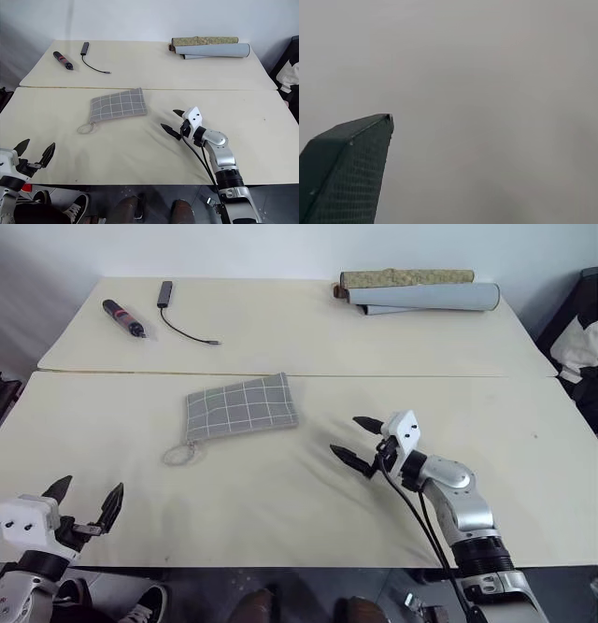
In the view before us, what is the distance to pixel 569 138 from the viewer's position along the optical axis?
153mm

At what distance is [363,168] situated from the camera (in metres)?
0.083

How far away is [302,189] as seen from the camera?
0.216 ft

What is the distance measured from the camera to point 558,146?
0.495 feet

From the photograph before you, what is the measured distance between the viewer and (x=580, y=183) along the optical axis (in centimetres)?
13.7

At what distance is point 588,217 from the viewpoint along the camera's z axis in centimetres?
12.7
